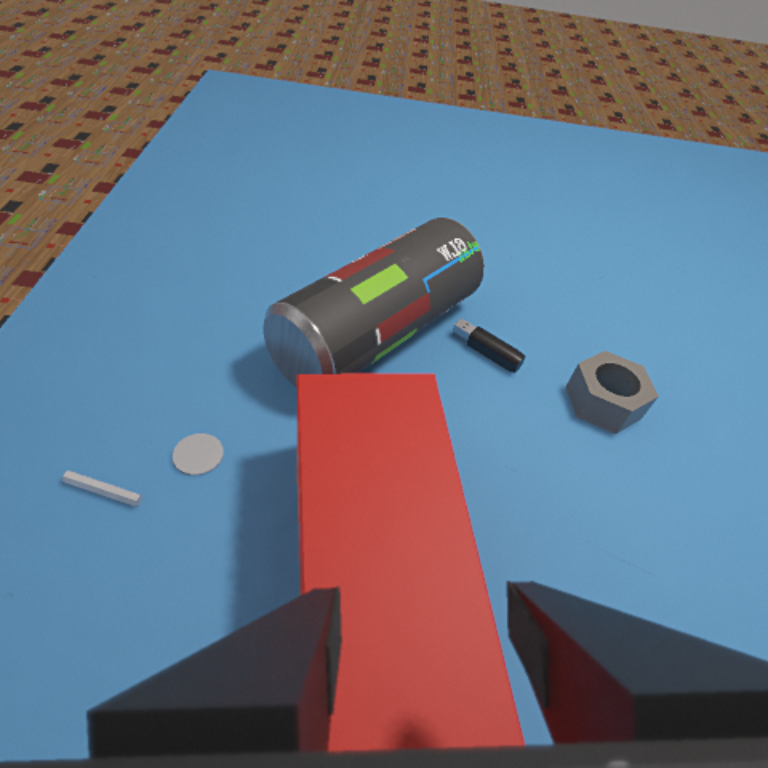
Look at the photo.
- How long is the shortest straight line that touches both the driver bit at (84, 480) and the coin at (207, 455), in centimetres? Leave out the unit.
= 1.9
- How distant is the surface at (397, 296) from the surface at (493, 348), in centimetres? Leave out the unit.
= 7.1
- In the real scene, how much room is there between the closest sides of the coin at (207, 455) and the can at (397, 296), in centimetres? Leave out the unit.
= 4.9
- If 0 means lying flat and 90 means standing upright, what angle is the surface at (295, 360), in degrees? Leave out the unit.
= 90
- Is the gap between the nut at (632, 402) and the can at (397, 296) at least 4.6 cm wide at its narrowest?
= yep
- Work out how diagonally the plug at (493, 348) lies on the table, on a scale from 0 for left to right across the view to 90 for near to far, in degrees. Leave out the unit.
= 40
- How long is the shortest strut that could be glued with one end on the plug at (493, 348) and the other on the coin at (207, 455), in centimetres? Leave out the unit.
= 15.3
